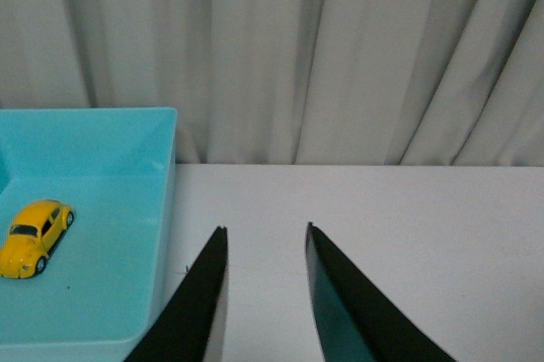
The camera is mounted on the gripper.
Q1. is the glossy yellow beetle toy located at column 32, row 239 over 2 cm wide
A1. Yes.

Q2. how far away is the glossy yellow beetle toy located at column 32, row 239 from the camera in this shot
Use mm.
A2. About 406 mm.

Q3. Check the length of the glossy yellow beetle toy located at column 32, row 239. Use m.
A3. I'd guess 0.090 m.

